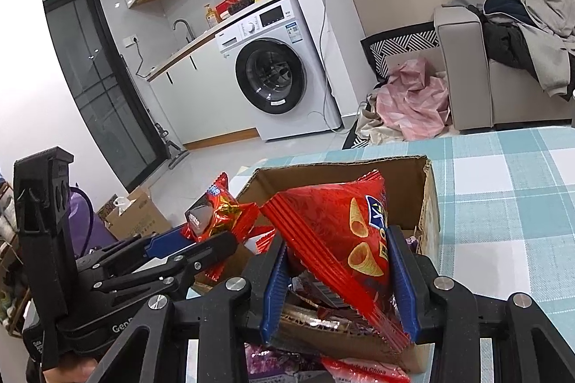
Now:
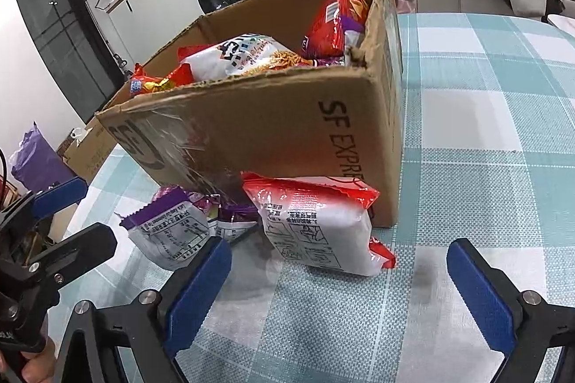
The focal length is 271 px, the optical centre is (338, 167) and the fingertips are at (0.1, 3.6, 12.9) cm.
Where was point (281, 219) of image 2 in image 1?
out of view
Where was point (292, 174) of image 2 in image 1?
[354, 357]
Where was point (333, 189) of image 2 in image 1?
[384, 374]
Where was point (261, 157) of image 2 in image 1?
[333, 348]
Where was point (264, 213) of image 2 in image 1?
[337, 381]
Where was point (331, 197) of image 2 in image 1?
[383, 379]
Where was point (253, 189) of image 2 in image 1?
[329, 365]
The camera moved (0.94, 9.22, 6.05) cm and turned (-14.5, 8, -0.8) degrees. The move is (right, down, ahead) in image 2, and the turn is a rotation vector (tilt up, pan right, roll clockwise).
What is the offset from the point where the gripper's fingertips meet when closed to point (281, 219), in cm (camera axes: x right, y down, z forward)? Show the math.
Same point in image 1: out of view, so can't triangulate
Estimated depth: about 11.8 cm
Right of the camera = (x - centre x) * depth / focal length = (281 - 338) * 11.8 / 271 = -2.5 cm
Down from the camera = (y - centre y) * depth / focal length = (219 - 167) * 11.8 / 271 = 2.3 cm
Offset = (right, down, depth) - fingertips = (-2.5, 2.3, 11.8) - (0.1, 3.6, 12.9) = (-2.6, -1.3, -1.1) cm
Between the fingers? maybe
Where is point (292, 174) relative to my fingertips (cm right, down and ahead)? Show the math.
Same point in image 1: (354, 357)
Lens distortion: too large to triangulate
Estimated depth: about 13.3 cm
Right of the camera = (x - centre x) * depth / focal length = (292 - 338) * 13.3 / 271 = -2.3 cm
Down from the camera = (y - centre y) * depth / focal length = (174 - 167) * 13.3 / 271 = 0.3 cm
Offset = (right, down, depth) - fingertips = (-2.3, 0.3, 13.3) - (0.1, 3.6, 12.9) = (-2.4, -3.3, 0.4) cm
Between the fingers? no
